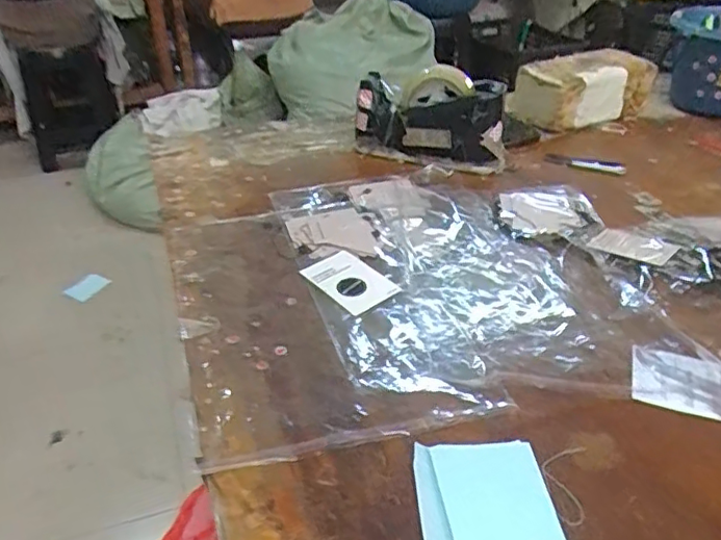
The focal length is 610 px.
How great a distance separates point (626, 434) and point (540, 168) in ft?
1.469

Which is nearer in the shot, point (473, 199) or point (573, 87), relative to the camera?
point (473, 199)

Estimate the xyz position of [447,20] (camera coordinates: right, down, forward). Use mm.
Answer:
(315, -903, 2226)

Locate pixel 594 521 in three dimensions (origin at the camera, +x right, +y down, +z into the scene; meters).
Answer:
(0.155, 0.167, 0.400)

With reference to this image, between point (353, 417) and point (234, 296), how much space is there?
0.192 meters

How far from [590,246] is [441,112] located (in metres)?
0.259

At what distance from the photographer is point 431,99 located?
0.790m

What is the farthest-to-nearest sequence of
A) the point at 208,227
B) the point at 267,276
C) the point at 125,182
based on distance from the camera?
the point at 125,182 > the point at 208,227 > the point at 267,276

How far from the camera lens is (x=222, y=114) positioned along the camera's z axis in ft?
6.905

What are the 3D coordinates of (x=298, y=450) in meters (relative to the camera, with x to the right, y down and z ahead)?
(-0.046, 0.133, 0.446)

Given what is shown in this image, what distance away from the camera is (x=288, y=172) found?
81.6cm

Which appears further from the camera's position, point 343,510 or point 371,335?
point 371,335

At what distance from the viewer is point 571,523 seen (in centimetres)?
39.9

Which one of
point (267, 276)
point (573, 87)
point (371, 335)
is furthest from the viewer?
point (573, 87)

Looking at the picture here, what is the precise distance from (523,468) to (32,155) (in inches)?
101.37

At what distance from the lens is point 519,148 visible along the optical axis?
2.814 feet

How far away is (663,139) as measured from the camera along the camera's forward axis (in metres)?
0.910

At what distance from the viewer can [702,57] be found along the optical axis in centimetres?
93.9

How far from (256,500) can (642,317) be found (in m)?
0.380

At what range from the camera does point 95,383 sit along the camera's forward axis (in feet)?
5.284

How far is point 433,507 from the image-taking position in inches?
15.81

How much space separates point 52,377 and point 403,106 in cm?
135.3
